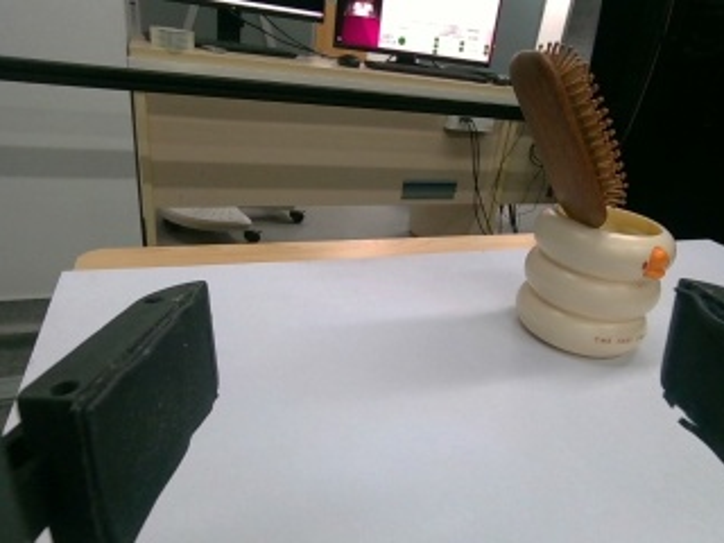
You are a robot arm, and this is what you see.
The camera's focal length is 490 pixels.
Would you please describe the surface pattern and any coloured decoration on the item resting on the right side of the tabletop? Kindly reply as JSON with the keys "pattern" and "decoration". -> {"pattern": "stacked rounded rings", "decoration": "small orange beak-like shape"}
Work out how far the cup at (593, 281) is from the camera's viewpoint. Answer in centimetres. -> 33.9 cm
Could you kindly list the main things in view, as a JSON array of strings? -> ["wooden hairbrush", "cream ringed holder", "white tabletop", "dark gripper jaws", "desk", "computer screens", "keyboard", "cables"]
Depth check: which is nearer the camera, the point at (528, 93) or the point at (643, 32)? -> the point at (528, 93)
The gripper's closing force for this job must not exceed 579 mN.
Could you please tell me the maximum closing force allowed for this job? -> The maximum closing force allowed is 579 mN.
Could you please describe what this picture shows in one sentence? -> A wooden hairbrush stands in a cream ringed holder on a white tabletop, with dark gripper jaws at the sides and a desk with computer screens in the background.
